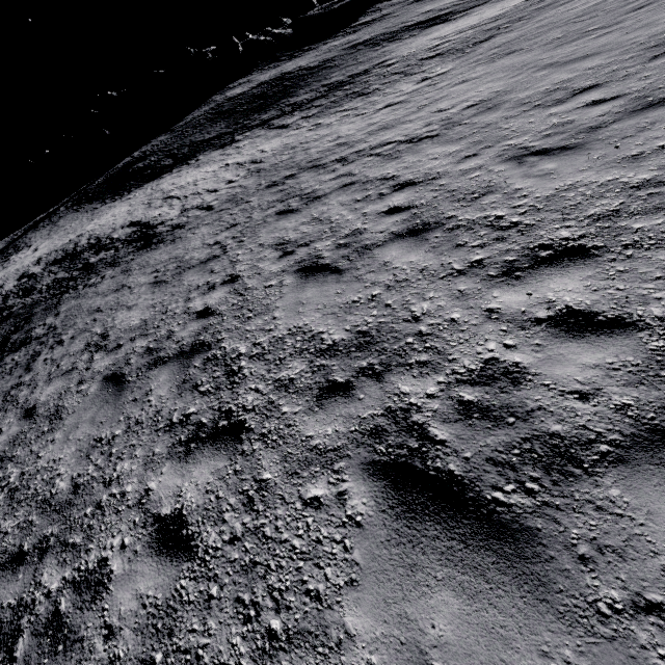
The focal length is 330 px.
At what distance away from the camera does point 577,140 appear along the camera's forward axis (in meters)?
5.29

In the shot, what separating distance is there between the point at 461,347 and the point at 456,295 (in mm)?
802

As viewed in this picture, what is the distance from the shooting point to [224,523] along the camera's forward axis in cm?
293

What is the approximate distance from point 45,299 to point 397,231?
54.4 ft

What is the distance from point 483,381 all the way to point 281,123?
27.3 meters

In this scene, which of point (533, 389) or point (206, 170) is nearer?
point (533, 389)

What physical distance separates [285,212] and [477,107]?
19.4 ft

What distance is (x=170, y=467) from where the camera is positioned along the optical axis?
3.74 m

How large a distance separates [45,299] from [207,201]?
330 inches

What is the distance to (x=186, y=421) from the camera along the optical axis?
4.21m

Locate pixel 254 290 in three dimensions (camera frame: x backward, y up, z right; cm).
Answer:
(-618, 78, -146)

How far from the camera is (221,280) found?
24.0 ft

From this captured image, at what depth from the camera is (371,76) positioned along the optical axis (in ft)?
78.4

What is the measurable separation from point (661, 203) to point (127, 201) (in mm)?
31066

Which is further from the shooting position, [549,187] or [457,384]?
[549,187]

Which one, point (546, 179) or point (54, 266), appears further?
point (54, 266)

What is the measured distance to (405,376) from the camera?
3244 mm

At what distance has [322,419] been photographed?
330 cm

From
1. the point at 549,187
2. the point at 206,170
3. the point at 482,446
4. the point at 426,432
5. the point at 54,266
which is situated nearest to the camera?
the point at 482,446

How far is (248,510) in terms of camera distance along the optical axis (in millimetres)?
2920

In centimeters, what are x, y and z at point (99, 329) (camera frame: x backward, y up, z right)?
(-851, 7, -597)

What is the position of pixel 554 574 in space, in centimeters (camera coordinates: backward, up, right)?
(-183, -133, 122)

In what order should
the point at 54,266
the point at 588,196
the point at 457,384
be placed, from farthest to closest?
1. the point at 54,266
2. the point at 588,196
3. the point at 457,384
